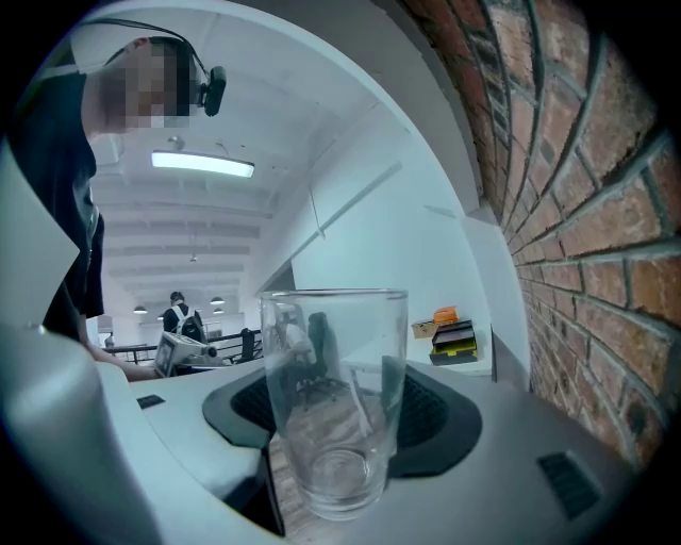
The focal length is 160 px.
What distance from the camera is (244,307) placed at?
16.679ft

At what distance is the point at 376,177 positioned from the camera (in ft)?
4.331

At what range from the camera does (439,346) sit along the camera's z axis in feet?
2.153

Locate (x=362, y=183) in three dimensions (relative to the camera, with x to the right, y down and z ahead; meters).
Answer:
(0.200, -0.879, 1.440)

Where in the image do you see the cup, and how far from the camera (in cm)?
[334,394], 6.5 cm

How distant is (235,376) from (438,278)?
121.8cm

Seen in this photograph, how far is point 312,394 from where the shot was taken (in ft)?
0.213

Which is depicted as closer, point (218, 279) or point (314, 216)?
point (314, 216)

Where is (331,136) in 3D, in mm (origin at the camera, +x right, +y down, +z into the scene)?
(-132, -1760, 1695)

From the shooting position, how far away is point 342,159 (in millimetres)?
1623

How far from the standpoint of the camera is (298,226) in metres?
2.335

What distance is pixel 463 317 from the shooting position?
0.907 m

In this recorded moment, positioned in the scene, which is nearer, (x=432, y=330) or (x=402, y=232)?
(x=432, y=330)

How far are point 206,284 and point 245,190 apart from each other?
14.056ft

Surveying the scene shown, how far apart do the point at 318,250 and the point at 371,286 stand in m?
0.943

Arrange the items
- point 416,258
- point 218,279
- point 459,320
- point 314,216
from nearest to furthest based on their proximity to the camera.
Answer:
point 459,320, point 416,258, point 314,216, point 218,279

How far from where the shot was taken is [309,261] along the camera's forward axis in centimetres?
225.8

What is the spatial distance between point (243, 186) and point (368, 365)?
10.889 feet
